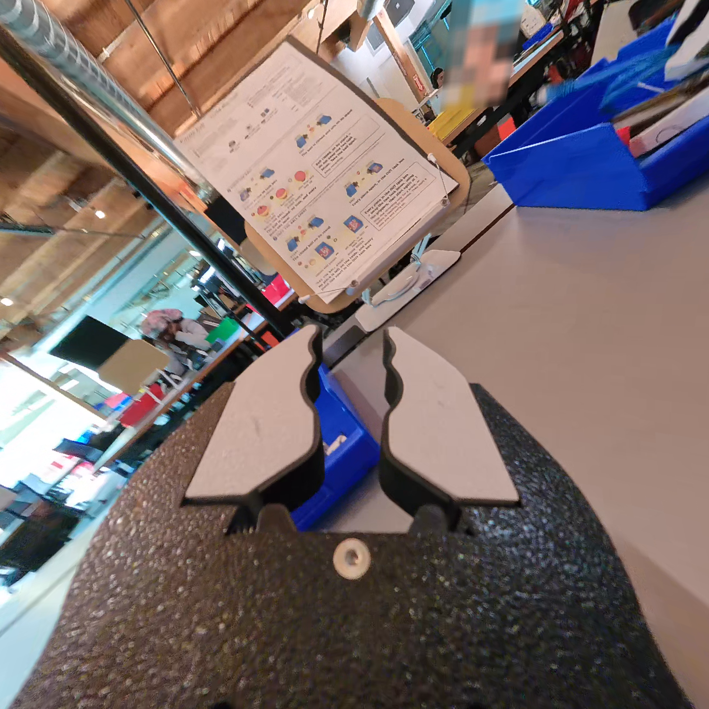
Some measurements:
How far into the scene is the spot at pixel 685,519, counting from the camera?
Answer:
14.3 centimeters
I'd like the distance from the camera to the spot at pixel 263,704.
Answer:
3.6 centimeters
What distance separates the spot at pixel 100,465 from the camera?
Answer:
177.5 centimeters
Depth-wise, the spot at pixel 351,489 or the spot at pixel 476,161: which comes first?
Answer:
the spot at pixel 351,489
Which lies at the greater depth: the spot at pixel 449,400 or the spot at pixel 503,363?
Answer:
the spot at pixel 503,363
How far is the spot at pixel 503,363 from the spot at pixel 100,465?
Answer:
232.0 centimeters
